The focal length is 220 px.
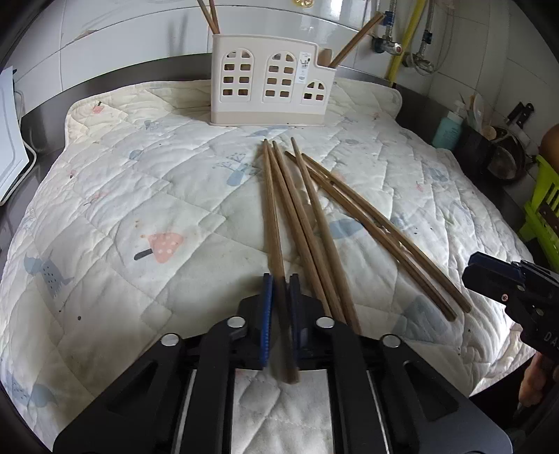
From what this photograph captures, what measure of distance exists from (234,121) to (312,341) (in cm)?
30.6

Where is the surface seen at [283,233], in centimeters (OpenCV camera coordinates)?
(0.2, 0.6, 15.6)

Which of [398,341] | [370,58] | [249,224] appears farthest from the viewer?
[370,58]

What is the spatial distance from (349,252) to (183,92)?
0.37 metres

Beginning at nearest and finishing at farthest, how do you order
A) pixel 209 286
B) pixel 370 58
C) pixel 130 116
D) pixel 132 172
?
pixel 209 286, pixel 132 172, pixel 130 116, pixel 370 58

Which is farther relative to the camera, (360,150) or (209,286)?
(360,150)

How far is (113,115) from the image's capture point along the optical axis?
26.5cm

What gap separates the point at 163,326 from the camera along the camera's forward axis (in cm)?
9.7

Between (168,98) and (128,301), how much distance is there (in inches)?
14.04

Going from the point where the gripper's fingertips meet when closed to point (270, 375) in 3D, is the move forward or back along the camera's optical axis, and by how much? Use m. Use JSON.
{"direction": "back", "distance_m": 0.041}

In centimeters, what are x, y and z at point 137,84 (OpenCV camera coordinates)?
(-25.9, -25.3, 25.6)

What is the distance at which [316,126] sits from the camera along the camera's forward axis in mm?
330

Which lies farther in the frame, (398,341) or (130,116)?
(130,116)

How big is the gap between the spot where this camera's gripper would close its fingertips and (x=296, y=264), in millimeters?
16

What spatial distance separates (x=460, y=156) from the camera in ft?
1.30

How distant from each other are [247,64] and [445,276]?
332mm

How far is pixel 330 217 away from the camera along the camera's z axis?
0.17m

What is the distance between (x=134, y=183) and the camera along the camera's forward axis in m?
0.17

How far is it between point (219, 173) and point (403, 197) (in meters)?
0.20

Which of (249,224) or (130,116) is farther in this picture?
(130,116)

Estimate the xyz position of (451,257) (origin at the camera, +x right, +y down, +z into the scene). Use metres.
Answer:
(0.168, 0.031, 0.162)

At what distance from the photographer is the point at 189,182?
0.18 metres

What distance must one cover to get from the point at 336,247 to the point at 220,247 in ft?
0.27

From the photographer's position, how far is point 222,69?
0.749ft

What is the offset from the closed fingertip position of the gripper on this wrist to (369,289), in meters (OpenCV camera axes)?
(0.059, 0.008, 0.002)

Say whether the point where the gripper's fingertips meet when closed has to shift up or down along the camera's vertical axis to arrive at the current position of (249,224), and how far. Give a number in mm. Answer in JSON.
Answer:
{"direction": "up", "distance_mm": 36}

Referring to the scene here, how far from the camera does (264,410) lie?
7.5 centimetres
